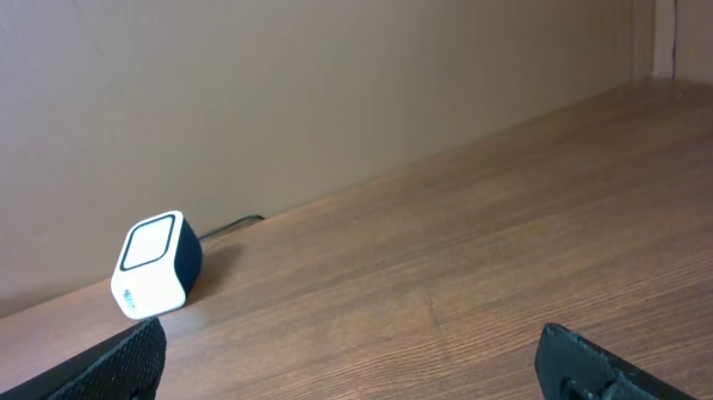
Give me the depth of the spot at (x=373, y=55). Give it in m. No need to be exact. 0.55 meters
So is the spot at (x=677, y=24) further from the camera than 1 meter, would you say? nope
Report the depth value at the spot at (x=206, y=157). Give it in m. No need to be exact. 0.58 meters
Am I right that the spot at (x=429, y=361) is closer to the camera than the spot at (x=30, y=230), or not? yep
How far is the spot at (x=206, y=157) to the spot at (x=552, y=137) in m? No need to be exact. 0.51 meters
